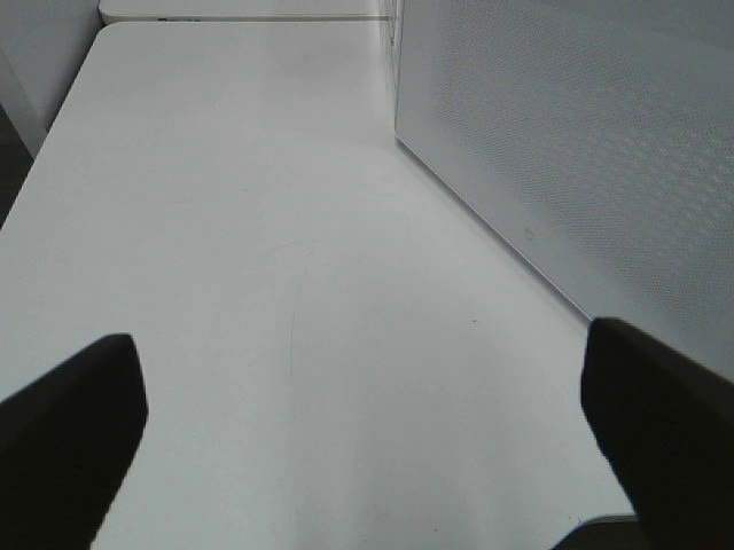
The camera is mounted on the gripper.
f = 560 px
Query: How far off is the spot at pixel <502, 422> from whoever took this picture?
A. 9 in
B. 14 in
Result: B
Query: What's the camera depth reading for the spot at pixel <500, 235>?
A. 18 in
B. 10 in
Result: A
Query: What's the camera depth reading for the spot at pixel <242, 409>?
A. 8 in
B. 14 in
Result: B
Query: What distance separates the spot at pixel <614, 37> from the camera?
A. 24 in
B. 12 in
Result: B
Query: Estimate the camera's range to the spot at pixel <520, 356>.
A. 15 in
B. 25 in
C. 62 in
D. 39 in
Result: A
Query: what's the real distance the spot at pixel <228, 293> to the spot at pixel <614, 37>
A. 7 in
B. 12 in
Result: B
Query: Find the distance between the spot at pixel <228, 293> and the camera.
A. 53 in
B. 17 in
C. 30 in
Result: B
